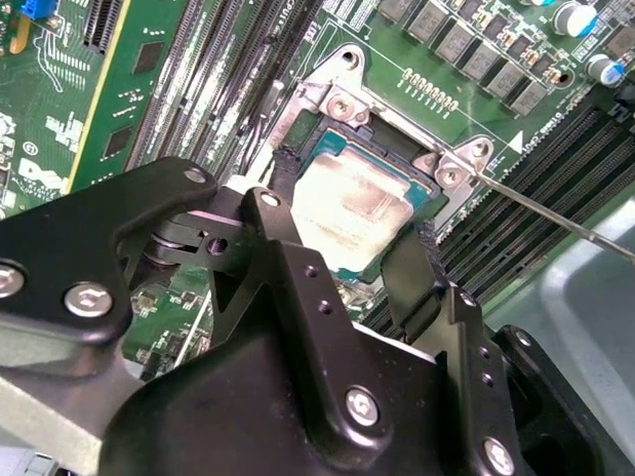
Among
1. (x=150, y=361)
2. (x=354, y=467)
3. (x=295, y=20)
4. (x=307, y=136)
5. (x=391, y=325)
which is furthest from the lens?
(x=150, y=361)

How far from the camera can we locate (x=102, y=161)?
127 millimetres

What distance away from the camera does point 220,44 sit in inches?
4.89

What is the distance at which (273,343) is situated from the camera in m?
0.072

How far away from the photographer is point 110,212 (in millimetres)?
77

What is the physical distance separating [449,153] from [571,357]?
8.9 centimetres

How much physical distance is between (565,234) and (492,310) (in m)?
0.047

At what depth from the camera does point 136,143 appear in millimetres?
140

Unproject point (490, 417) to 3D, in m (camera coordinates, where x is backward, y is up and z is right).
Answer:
(-0.074, -0.033, 0.032)

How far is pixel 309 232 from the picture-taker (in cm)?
15.6

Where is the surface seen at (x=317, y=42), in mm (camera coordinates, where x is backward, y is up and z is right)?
(-124, 60, 0)

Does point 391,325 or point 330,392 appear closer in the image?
point 330,392

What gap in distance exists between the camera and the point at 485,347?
0.094 meters

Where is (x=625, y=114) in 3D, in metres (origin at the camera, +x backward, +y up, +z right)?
(-0.122, 0.037, 0.093)

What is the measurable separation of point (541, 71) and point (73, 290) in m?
0.141

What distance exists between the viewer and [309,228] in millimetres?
155

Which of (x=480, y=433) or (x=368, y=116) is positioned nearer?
(x=480, y=433)

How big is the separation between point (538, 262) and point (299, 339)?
0.140m

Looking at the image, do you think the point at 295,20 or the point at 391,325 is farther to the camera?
the point at 391,325

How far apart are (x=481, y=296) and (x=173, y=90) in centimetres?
15.1

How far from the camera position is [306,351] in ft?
0.219

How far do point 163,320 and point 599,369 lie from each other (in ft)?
0.604

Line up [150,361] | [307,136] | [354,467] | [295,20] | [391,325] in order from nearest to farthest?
[354,467]
[295,20]
[307,136]
[391,325]
[150,361]
